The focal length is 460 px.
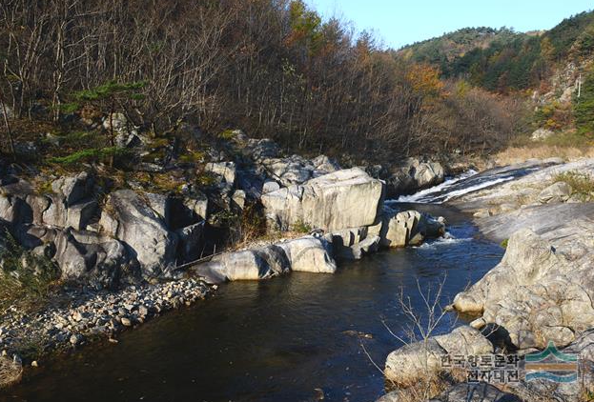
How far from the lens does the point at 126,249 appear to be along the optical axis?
16.7m

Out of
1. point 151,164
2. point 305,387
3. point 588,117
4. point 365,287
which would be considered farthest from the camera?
point 588,117

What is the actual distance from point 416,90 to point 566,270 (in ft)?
155

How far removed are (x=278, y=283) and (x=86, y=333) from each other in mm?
7113

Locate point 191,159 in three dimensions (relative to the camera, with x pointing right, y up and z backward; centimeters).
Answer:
(-523, 205, -2250)

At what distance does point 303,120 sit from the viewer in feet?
121

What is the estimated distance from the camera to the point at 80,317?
1340 centimetres

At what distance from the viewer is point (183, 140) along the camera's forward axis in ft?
78.2

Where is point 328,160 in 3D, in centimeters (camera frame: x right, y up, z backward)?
(204, 263, -2952)

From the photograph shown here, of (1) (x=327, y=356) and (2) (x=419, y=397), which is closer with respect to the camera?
(2) (x=419, y=397)

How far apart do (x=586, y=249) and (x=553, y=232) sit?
15.3 ft

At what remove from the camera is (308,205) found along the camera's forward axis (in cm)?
2253

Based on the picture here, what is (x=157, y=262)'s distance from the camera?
56.3ft

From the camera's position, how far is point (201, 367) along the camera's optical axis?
1148 centimetres

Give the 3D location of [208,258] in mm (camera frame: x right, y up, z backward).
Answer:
(-3725, -2424, -19119)

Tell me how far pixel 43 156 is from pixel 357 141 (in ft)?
92.8

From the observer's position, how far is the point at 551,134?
200ft

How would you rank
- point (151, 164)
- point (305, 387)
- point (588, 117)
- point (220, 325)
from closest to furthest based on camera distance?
point (305, 387), point (220, 325), point (151, 164), point (588, 117)

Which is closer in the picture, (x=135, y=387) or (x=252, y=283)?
(x=135, y=387)

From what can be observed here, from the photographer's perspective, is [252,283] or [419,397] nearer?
[419,397]

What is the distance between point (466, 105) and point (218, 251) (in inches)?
2135

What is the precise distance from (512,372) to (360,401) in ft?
10.3

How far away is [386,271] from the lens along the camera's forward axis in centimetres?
1906
